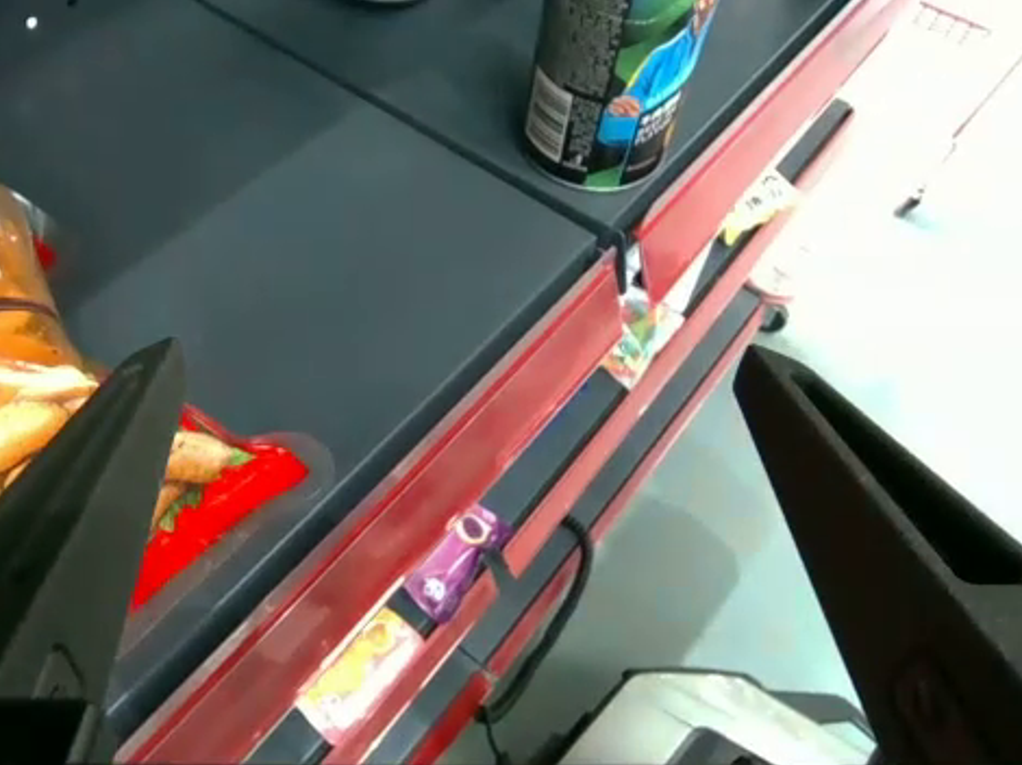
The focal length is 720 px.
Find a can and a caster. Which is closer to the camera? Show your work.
Can: at (618, 51), depth ~ 26.4 cm
Caster: at (777, 314), depth ~ 143.9 cm
Comparison: 26.4 < 143.9
Answer: can
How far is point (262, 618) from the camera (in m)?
0.22
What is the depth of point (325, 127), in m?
0.34
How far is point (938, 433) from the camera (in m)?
1.31
